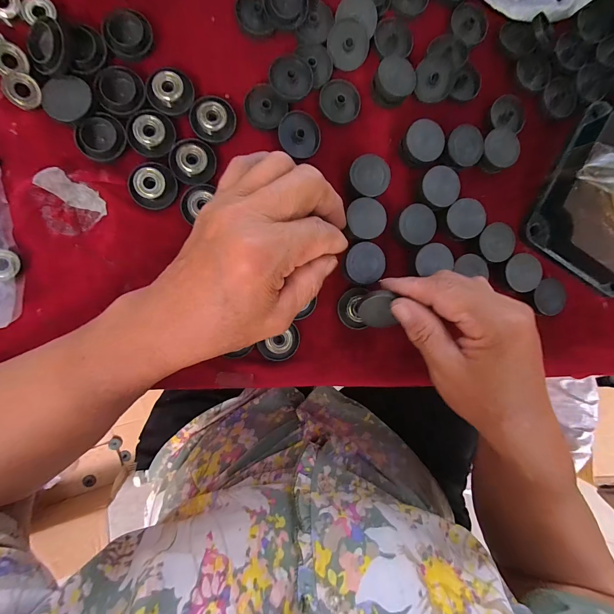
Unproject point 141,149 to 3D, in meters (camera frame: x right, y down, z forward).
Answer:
(-0.122, -0.116, 0.226)

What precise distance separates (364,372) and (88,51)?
314mm

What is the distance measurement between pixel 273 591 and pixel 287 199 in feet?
0.730

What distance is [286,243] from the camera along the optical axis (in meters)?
0.149

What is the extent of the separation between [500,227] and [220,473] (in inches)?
13.57

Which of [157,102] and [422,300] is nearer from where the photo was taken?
[422,300]

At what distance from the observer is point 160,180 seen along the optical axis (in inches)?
8.79

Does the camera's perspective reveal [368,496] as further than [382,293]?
Yes

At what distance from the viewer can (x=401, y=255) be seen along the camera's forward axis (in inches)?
10.24

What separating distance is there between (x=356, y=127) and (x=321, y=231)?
5.66 inches

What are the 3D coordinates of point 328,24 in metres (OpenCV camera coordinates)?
(0.017, -0.223, 0.240)

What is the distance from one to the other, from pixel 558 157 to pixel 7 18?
17.51 inches

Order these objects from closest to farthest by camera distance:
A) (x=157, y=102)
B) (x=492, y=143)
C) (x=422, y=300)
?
(x=422, y=300)
(x=157, y=102)
(x=492, y=143)

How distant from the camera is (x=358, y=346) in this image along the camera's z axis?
26.1 cm

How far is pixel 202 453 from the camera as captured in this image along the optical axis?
32.6cm

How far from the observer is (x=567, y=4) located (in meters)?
0.263

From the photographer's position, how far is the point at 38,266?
21.7 cm

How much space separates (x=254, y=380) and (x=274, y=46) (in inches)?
10.39

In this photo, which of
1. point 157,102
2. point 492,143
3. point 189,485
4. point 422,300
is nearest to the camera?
point 422,300

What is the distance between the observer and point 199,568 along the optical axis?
18.8 centimetres

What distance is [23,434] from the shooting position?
173mm

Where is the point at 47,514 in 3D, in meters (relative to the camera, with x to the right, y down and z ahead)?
(-0.660, 0.528, 0.778)

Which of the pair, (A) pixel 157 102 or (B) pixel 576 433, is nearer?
(A) pixel 157 102
